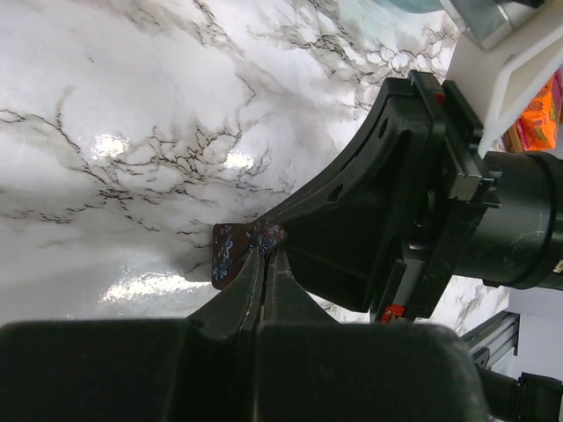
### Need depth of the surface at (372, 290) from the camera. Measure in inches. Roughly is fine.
It's 6 inches away.

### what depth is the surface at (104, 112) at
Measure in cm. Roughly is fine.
16 centimeters or so.

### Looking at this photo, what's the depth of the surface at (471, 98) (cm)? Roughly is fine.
12 centimeters.

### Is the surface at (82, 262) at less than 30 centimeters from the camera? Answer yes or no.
yes

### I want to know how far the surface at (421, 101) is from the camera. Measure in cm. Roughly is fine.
The camera is 12 centimeters from the surface at (421, 101).

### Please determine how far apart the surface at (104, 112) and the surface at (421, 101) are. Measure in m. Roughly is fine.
Roughly 0.14 meters in a straight line.

